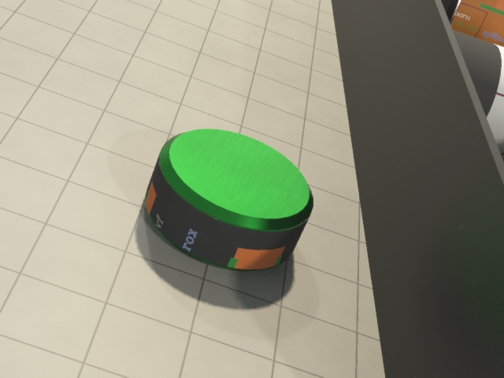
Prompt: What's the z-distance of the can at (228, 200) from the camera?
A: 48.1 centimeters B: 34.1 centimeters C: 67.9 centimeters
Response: A

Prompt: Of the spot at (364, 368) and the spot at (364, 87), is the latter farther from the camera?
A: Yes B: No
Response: A

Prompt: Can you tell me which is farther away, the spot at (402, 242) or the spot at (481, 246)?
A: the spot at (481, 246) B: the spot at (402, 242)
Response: B

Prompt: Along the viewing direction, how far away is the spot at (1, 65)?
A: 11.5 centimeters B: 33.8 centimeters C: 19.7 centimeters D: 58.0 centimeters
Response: D

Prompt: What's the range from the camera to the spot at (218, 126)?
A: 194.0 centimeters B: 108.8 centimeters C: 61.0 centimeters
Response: C

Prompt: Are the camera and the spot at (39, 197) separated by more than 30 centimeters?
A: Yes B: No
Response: A

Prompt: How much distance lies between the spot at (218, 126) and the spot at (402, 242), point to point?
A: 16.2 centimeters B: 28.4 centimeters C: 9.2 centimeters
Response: A

